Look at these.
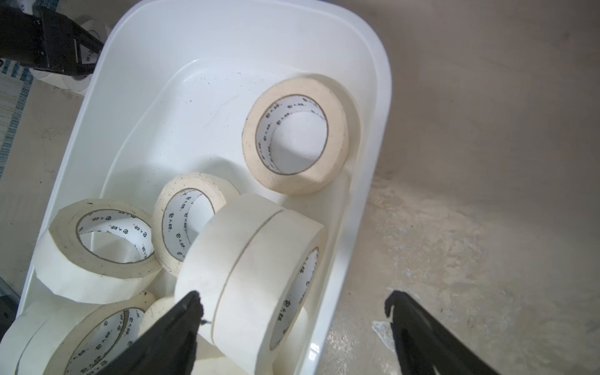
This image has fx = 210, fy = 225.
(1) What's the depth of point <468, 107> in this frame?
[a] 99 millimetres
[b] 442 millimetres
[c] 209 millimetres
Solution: [c] 209 millimetres
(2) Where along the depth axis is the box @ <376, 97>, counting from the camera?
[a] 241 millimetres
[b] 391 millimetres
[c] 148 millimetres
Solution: [c] 148 millimetres
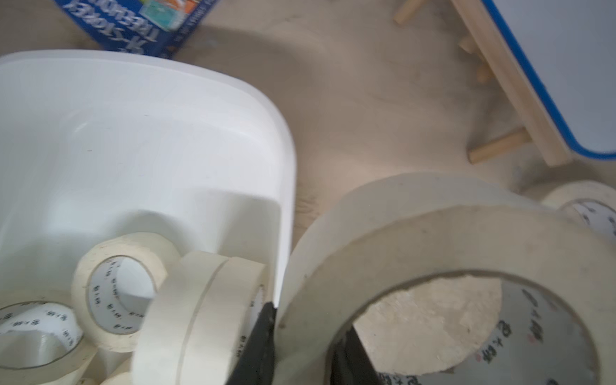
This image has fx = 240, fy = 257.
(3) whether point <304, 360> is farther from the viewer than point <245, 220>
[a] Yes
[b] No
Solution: [b] No
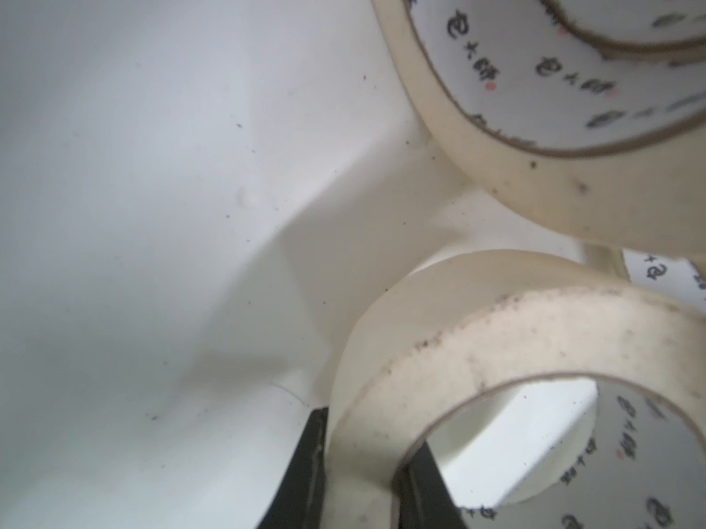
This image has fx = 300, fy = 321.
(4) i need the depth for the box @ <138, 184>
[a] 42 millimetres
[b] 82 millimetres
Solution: [b] 82 millimetres
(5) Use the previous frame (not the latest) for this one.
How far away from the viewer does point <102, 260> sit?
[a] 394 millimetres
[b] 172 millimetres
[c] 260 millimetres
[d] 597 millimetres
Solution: [c] 260 millimetres
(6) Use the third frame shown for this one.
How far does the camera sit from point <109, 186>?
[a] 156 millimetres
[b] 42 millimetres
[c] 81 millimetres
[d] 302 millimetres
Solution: [c] 81 millimetres
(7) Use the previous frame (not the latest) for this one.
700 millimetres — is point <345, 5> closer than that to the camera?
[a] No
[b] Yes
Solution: [b] Yes
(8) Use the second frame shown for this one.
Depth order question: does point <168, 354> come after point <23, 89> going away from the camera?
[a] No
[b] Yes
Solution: [a] No
